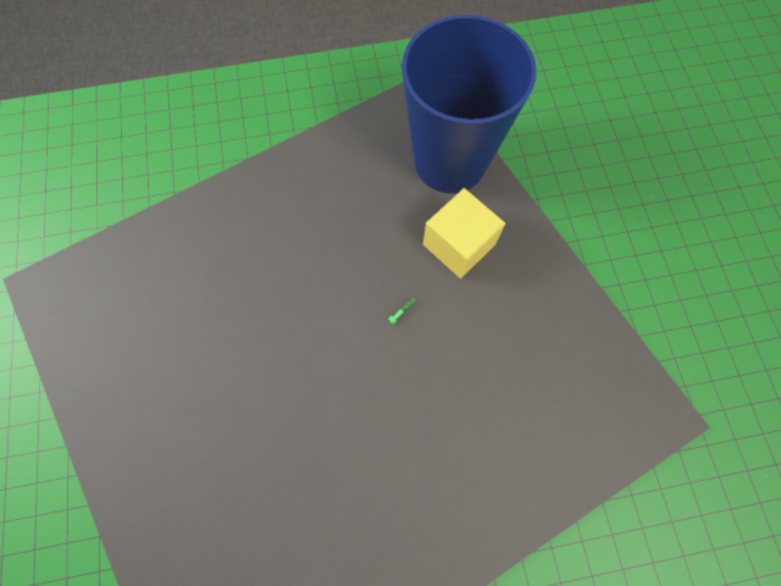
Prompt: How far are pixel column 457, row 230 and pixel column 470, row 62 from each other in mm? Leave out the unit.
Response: 126

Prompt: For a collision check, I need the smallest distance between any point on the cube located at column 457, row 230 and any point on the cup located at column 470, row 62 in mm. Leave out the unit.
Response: 13

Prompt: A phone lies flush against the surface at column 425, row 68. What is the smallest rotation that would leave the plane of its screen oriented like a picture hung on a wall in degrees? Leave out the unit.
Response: 7

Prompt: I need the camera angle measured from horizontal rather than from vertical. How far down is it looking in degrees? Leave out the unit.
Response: 71

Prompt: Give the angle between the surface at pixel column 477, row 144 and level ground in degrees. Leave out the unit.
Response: 83

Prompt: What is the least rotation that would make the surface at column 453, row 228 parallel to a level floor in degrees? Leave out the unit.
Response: 0

